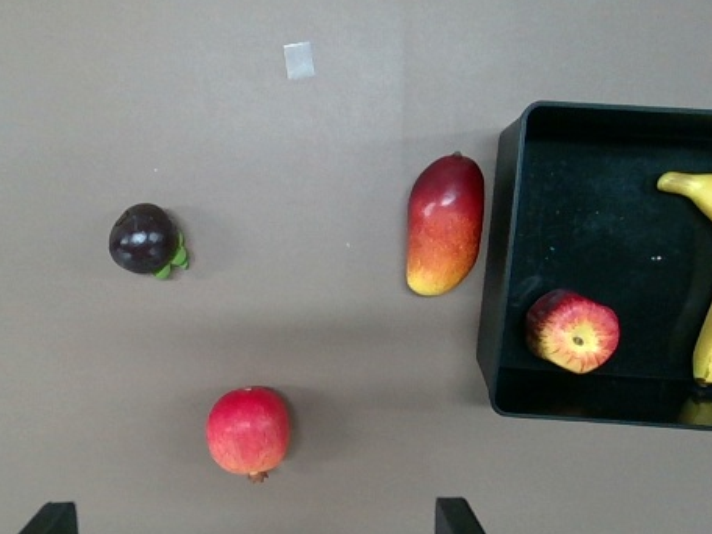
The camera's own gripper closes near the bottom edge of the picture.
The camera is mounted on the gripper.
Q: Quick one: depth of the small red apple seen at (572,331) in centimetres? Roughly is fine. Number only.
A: 50
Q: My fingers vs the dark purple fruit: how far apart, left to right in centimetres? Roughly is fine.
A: left: 12
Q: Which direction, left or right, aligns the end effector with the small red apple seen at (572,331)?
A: right
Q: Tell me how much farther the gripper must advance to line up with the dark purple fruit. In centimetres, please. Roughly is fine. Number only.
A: 36
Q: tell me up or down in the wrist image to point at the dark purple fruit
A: up
